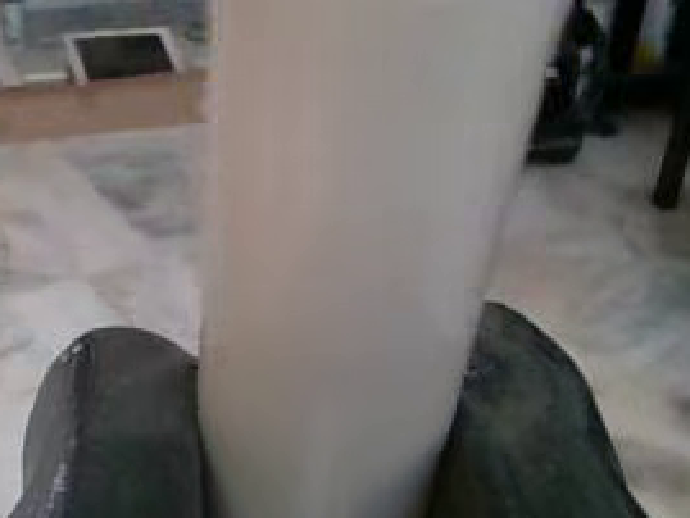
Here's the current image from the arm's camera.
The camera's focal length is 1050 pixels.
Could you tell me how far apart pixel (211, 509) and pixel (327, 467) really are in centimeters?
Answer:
1.1 cm
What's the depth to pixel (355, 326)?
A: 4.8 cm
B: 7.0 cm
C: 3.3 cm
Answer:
B
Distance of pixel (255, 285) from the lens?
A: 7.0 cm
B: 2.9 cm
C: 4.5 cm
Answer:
A
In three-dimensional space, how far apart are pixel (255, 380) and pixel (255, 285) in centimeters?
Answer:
0.8 cm
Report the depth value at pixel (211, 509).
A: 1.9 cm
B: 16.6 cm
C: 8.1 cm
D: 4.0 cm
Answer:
C
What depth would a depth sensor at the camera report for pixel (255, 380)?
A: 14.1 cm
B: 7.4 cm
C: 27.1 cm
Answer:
B
